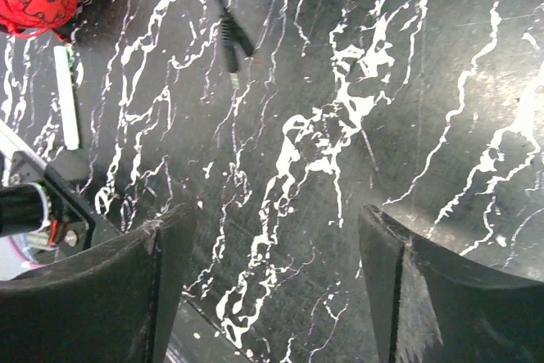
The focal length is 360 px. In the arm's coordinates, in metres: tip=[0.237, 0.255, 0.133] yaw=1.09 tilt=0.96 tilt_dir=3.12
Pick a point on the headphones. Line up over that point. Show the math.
Headphones: at (18, 0)
Going straight down, the gripper lands at: (369, 187)
Error right in the image ≈ -0.333 m
Error up in the image ≈ 0.176 m
Image right, in the arm's axes = (cos(yaw), sin(yaw)) = (cos(1.09), sin(1.09)) = (0.462, 0.887)
Image up, in the arm's axes = (-sin(yaw), cos(yaw)) = (-0.887, 0.462)
Move = error right * image right + error up * image up = -0.333 * (0.462, 0.887) + 0.176 * (-0.887, 0.462) = (-0.310, -0.214) m
Goal = tip + move = (0.237, 0.255) + (-0.310, -0.214) = (-0.073, 0.041) m
Length of the move = sqrt((-0.310)^2 + (-0.214)^2) = 0.377 m
Already lined up (within 0.02 m)? 0.377 >= 0.02, so no
